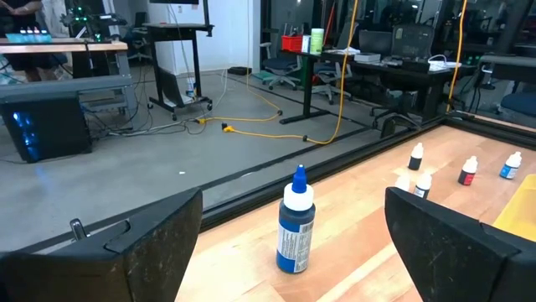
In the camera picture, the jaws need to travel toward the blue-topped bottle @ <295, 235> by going down.
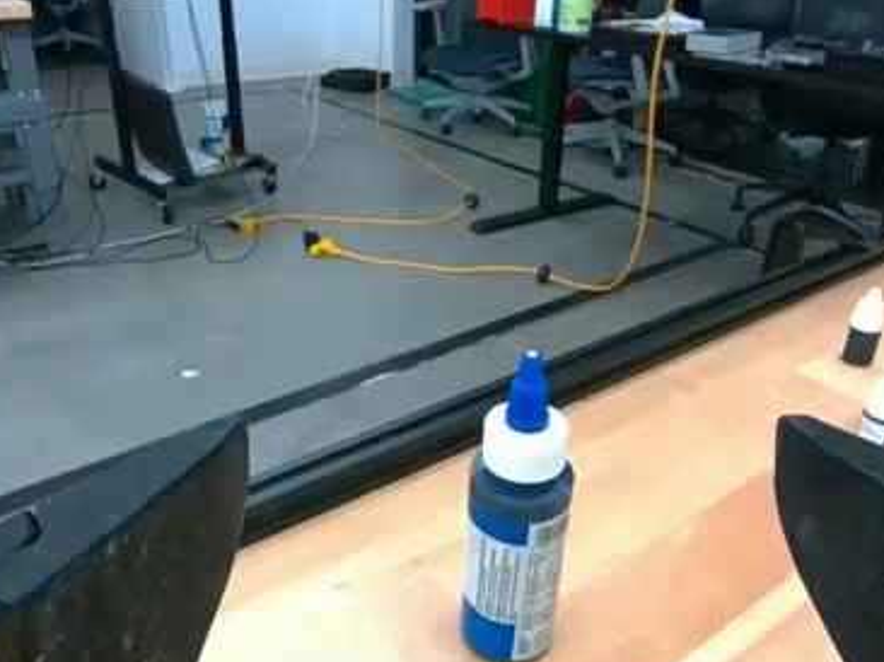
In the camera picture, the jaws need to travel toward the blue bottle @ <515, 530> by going down.
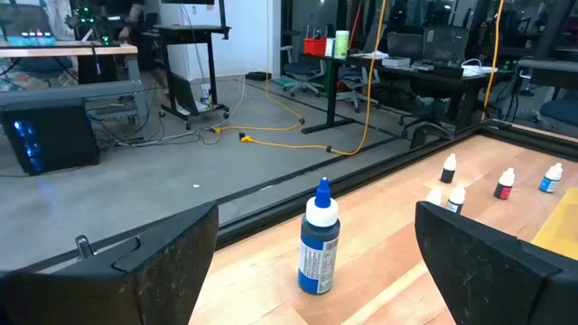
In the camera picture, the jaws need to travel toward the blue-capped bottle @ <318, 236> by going down.
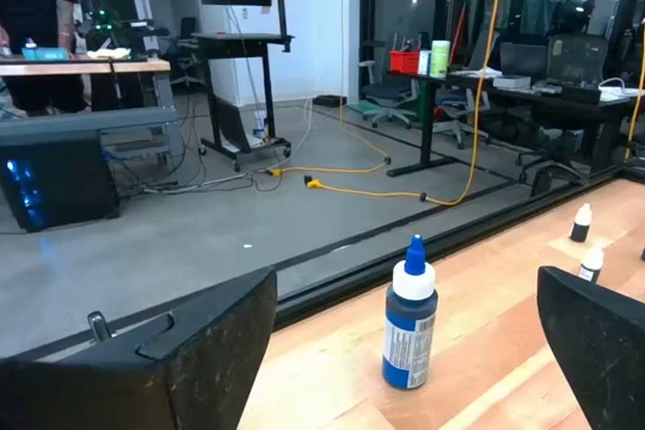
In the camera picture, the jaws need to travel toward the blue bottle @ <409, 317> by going down.
